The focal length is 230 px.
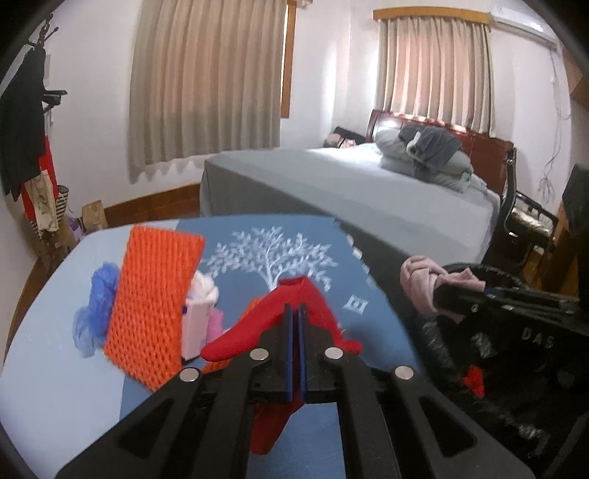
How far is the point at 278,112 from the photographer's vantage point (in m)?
2.040

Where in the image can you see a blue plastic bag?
[96,313]

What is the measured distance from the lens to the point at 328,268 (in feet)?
1.073

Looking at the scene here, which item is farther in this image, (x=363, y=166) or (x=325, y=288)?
(x=363, y=166)

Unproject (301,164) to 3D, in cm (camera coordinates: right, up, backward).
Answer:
(4.4, 50.6, -124.2)

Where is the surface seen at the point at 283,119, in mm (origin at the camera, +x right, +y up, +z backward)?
(-122, 1481, -2228)

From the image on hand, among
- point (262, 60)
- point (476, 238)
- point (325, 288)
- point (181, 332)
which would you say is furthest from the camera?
point (262, 60)

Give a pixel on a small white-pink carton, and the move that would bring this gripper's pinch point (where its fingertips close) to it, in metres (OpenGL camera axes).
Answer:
[195, 328], offset (-0.086, -0.033, -0.046)

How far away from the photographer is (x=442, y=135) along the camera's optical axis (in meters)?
1.087

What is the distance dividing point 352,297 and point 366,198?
569 mm

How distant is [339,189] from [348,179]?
206mm

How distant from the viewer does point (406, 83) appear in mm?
1784

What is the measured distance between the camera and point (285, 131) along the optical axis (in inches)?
91.16

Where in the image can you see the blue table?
(55,387)

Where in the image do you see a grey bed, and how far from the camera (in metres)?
(368,192), 0.841 metres

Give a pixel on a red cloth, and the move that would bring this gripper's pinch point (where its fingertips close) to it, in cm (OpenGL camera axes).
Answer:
(295, 306), offset (0.1, 0.5, 1.0)

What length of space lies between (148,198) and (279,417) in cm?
215.3

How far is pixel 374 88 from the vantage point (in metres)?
2.179

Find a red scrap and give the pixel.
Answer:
(475,380)

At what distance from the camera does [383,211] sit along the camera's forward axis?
0.658 metres

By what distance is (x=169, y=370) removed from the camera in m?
0.141

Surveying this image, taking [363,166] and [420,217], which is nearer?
[420,217]

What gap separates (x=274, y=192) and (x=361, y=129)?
235.3 centimetres
